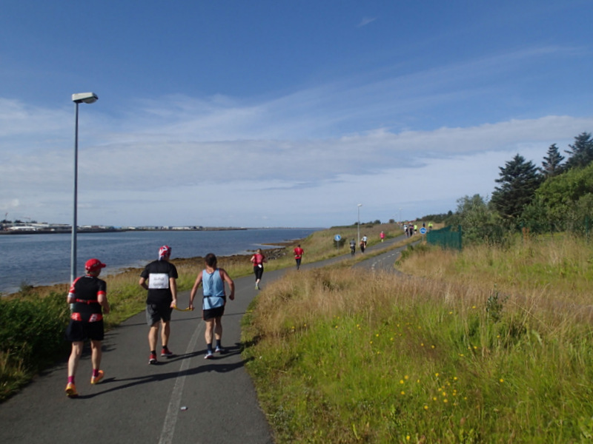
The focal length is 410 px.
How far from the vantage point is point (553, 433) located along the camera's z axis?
3.55 m

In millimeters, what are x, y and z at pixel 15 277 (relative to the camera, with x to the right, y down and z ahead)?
(-24241, 4759, 35375)

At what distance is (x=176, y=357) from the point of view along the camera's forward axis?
7.02 metres

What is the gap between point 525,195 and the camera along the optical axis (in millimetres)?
54625

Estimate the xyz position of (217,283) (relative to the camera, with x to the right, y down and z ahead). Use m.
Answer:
(-1.37, 1.06, 7.12)

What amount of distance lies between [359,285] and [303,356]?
4809mm

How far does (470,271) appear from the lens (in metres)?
14.4

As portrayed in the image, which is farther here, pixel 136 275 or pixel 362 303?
pixel 136 275

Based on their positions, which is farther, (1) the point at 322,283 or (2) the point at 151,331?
(1) the point at 322,283

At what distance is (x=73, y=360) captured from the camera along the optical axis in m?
5.32

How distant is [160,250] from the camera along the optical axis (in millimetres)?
7191

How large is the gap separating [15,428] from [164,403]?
4.94 ft

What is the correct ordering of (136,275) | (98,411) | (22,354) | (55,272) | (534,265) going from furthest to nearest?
(55,272) → (136,275) → (534,265) → (22,354) → (98,411)

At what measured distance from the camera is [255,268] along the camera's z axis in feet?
58.5

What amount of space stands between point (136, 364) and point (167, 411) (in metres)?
2.28

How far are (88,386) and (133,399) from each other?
982 mm

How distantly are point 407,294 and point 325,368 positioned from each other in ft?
9.51

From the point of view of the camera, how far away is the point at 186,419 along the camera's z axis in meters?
4.49

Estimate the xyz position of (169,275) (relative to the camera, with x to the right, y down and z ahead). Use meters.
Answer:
(-2.13, 0.90, 6.89)

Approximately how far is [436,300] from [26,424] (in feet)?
20.9

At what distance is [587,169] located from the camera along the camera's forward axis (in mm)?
48094

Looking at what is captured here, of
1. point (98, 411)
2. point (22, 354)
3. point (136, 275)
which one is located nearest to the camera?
point (98, 411)

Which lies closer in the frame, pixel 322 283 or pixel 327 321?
pixel 327 321
